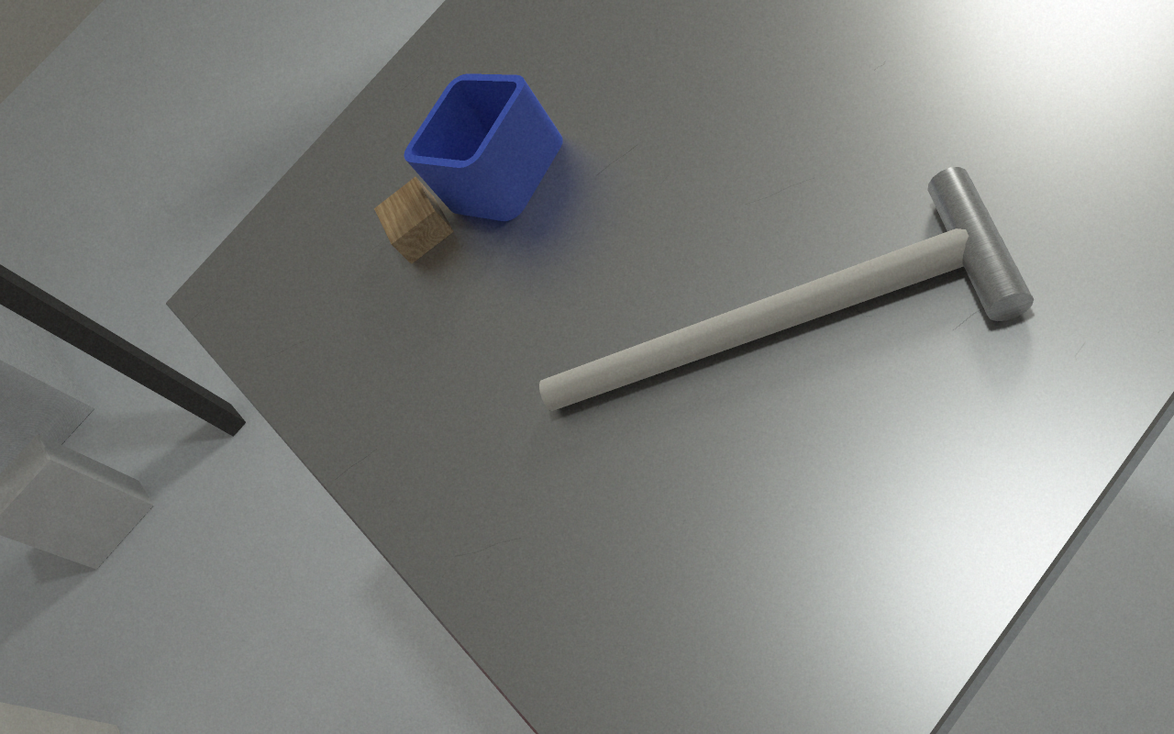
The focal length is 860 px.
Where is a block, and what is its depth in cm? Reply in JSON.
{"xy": [413, 220], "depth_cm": 79.4}
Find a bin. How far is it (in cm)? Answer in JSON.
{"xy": [500, 155], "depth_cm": 74.4}
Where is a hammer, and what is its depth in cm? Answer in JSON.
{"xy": [826, 296], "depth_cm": 56.6}
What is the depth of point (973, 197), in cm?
55.2
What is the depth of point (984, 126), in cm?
60.5
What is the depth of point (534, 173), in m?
0.78
